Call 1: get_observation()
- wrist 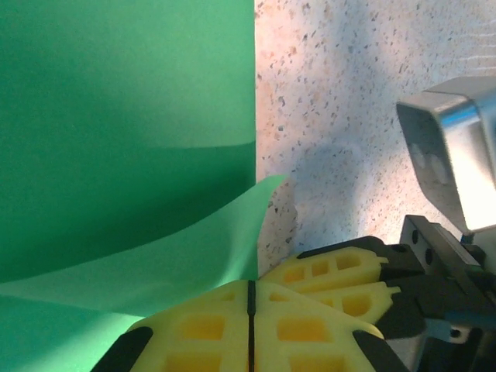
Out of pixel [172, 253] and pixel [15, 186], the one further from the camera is pixel [172, 253].
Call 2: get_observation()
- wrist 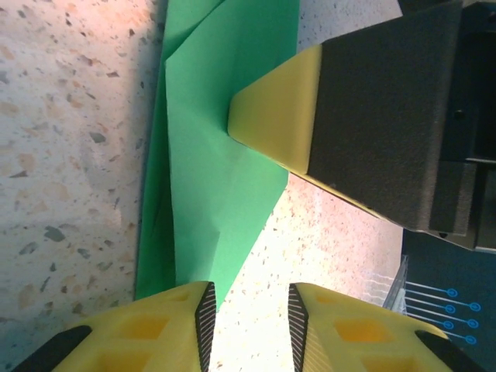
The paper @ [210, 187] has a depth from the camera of 4.5 inches.
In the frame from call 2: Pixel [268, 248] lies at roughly 6.2 inches from the camera.
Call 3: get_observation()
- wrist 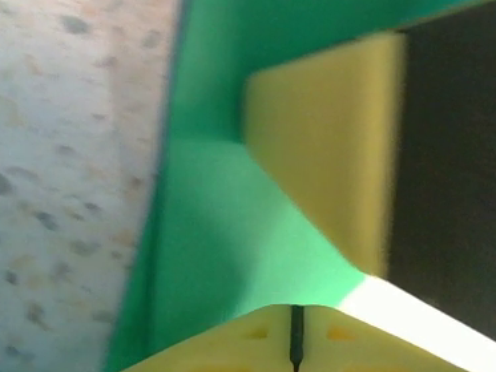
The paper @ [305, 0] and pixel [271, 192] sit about 1.6 inches from each other.
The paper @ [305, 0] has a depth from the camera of 4.1 inches.
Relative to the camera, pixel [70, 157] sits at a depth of 3.3 inches.
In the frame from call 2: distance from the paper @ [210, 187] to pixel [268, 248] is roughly 2.3 inches
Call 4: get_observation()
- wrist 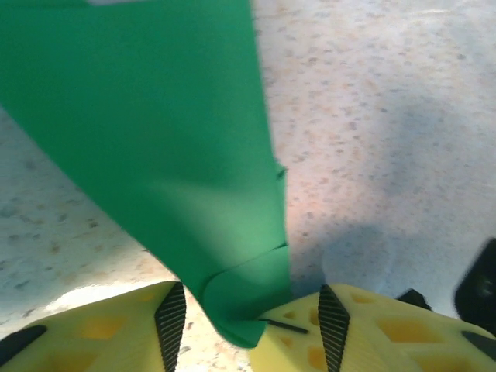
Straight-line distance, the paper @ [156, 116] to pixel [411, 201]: 7.8 inches.
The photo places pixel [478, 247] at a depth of 13.9 inches.
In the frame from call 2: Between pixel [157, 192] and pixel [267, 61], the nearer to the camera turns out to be pixel [157, 192].
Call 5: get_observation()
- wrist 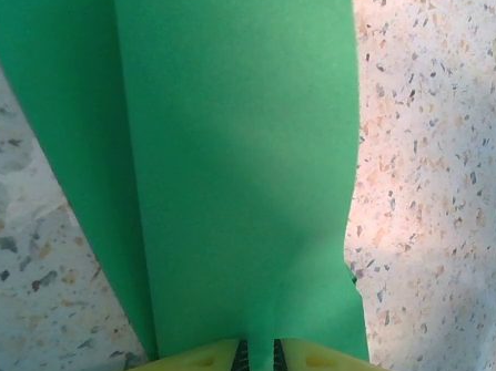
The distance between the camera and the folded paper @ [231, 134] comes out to 3.3 inches.
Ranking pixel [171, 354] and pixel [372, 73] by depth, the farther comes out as pixel [372, 73].
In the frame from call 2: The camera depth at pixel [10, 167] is 2.5 inches.
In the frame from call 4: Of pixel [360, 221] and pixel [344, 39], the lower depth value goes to pixel [344, 39].
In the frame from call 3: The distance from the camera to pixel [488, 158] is 2.4 inches.
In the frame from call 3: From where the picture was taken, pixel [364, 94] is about 2.7 inches away.
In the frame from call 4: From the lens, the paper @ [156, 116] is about 3.8 inches away.
